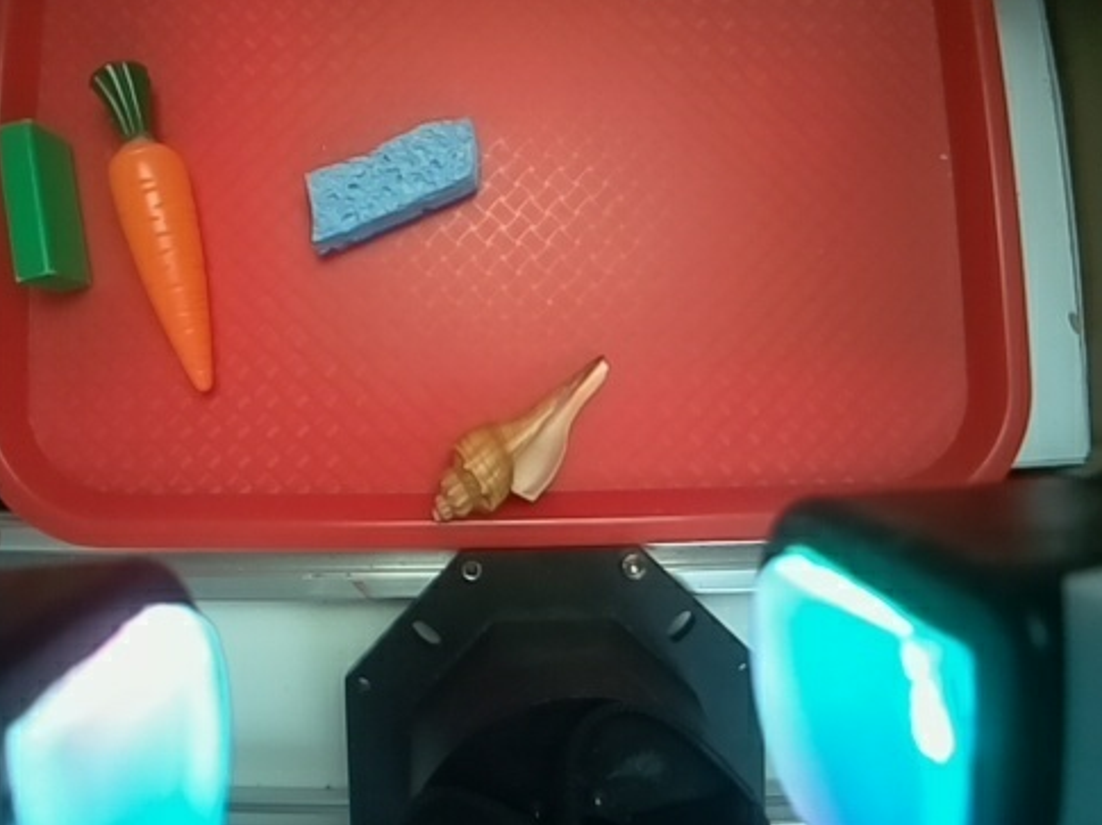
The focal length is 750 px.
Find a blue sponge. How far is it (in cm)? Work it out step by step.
Position in the image: (389, 182)
Endpoints: (311, 218), (479, 147)
Size in the image = sqrt((479 - 311)^2 + (218 - 147)^2) = 182 px
True size: about 6.9 cm
Distance = focal length * true size / size in the image = 750 * 6.9 / 182 = 28.4 cm
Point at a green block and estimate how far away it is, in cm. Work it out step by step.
Position in the image: (44, 205)
Endpoints: (28, 122), (54, 290)
Size in the image = sqrt((54 - 28)^2 + (290 - 122)^2) = 170 px
True size: about 6.6 cm
Distance = focal length * true size / size in the image = 750 * 6.6 / 170 = 29.1 cm
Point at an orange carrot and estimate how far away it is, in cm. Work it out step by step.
Position in the image: (167, 255)
Endpoints: (123, 61), (195, 387)
Size in the image = sqrt((195 - 123)^2 + (387 - 61)^2) = 334 px
True size: about 13.0 cm
Distance = focal length * true size / size in the image = 750 * 13.0 / 334 = 29.2 cm
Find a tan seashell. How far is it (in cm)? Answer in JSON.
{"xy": [516, 448], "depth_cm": 27.3}
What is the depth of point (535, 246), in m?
0.30
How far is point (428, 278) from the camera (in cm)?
29.6
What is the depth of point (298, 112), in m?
0.30
